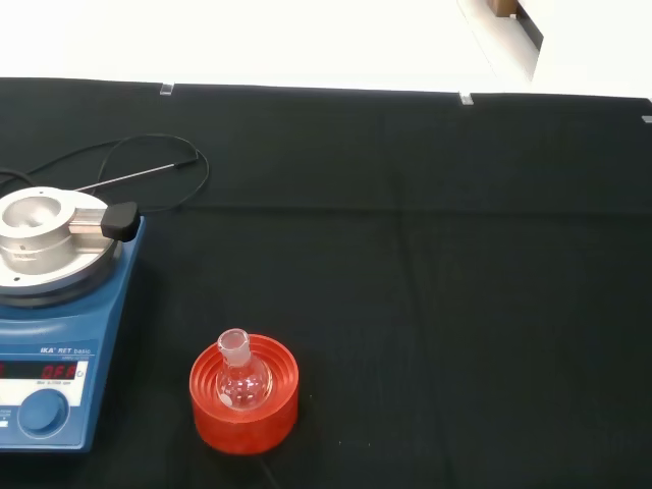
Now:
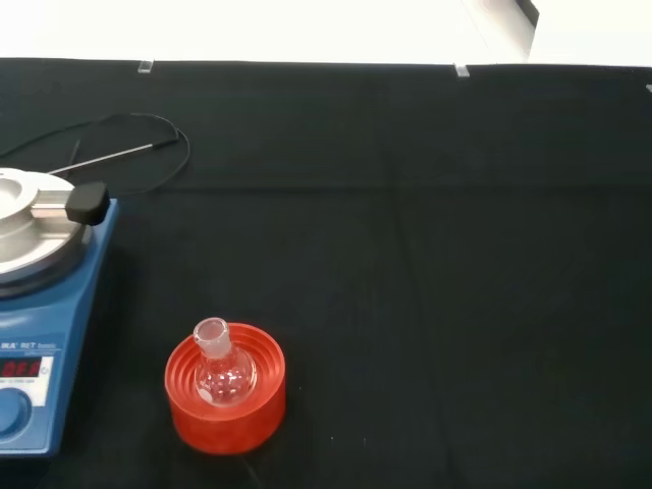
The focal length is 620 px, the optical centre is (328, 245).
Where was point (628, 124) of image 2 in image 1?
[622, 153]
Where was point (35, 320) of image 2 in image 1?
[71, 327]
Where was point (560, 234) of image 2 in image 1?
[556, 257]
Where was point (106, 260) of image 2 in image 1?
[133, 273]
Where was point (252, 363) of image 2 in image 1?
[268, 371]
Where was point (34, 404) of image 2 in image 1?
[70, 404]
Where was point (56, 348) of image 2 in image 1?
[90, 354]
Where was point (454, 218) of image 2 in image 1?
[456, 240]
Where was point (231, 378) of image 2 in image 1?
[249, 384]
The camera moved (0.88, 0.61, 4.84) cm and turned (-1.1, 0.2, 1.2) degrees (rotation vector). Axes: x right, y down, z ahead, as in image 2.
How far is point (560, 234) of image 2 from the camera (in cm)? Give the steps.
Same point in image 1: (556, 257)
Lens distortion: small
Without the rotation = (556, 257) rotated by (1.1, -0.2, -1.2) degrees = (554, 240)
Disparity in x = 554 - 560 = -6 px, too small to triangulate
Estimated depth ~ 71.5 cm
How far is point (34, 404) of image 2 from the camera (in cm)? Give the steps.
Same point in image 1: (70, 404)
Lens distortion: small
Without the rotation = (70, 404) rotated by (1.1, -0.2, -1.2) degrees = (72, 397)
Disparity in x = 72 - 34 = 38 px
Pixels from centre = 72 - 328 = -256 px
Depth = (focal length * move right - pixels from centre * move ahead) / disparity = (620 * 0.88 - (-256) * 4.84) / 38 = (545.6 - (-1239.04)) / 38 = 1784.64 / 38 = 47.0 cm
